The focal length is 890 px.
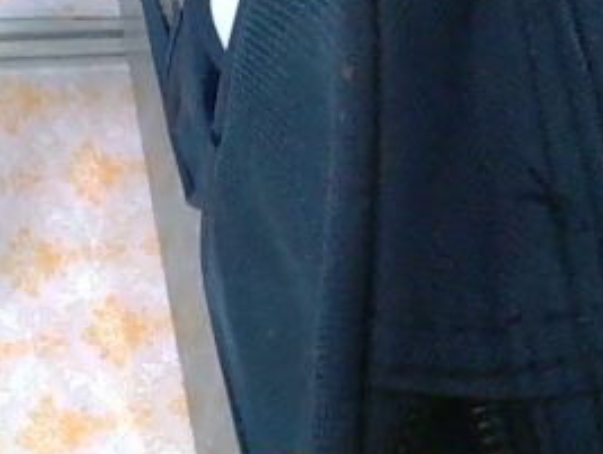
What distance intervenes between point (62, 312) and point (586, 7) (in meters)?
0.707

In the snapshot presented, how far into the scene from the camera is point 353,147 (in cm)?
8.6

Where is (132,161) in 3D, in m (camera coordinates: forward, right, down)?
(0.808, -0.151, -0.060)

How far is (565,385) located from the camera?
9.3cm

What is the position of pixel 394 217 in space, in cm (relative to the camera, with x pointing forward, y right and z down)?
(8.8, 0.9, -0.1)

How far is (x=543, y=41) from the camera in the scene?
0.099 m

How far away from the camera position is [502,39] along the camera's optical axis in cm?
10.1

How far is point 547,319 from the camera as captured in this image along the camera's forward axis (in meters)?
0.094

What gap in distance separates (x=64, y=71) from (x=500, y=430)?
2.516 feet

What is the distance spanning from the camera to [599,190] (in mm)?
94

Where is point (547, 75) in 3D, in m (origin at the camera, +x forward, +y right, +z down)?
(0.098, 0.028, -0.017)

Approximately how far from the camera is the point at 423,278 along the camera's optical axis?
0.296ft

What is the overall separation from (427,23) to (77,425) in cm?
69.9

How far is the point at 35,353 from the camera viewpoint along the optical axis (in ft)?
2.439

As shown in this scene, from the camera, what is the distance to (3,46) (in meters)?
0.771
